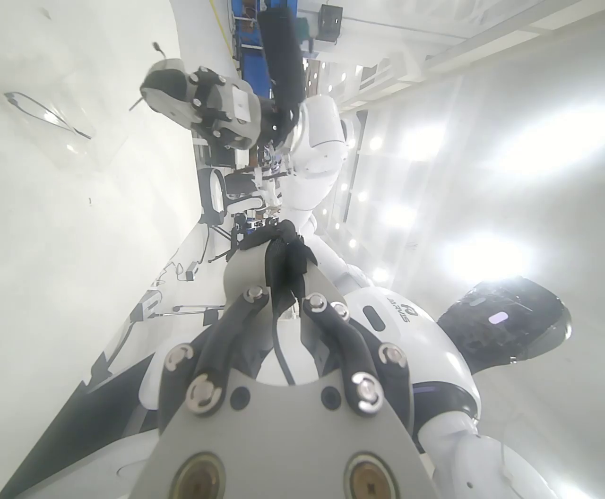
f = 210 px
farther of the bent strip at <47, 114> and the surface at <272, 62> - The bent strip at <47, 114>.
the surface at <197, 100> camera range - 0.22 m.
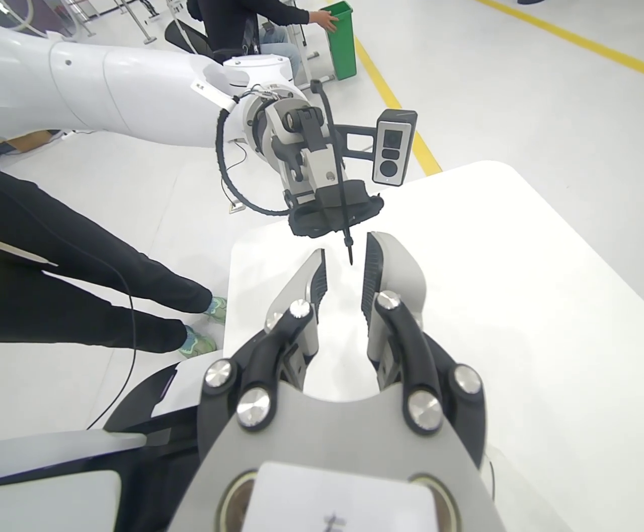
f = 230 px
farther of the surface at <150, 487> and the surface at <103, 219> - The surface at <103, 219>.
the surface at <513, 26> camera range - 2.04 m.
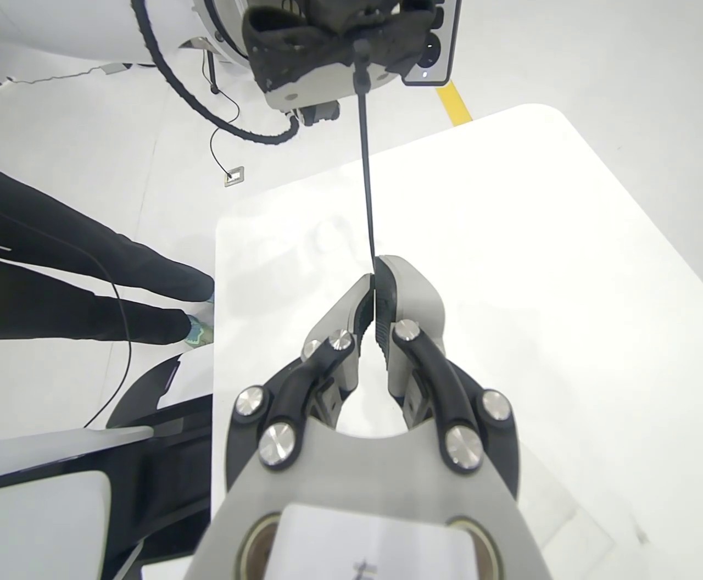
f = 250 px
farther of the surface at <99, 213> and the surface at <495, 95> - The surface at <99, 213>.
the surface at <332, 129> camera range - 1.47 m.
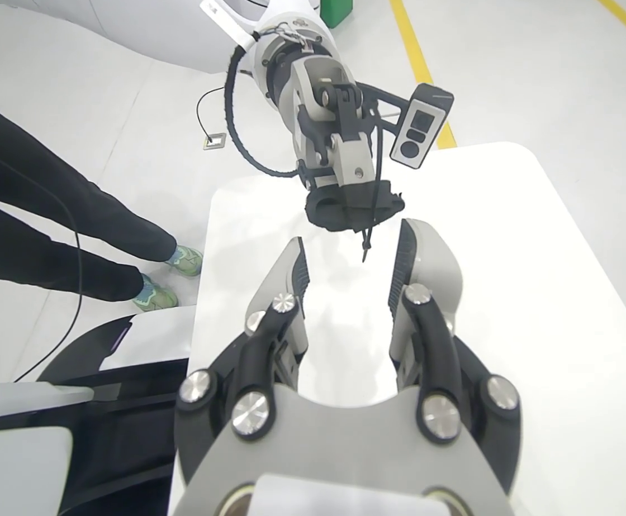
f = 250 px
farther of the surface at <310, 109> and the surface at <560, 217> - The surface at <560, 217>.
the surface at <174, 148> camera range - 1.59 m.
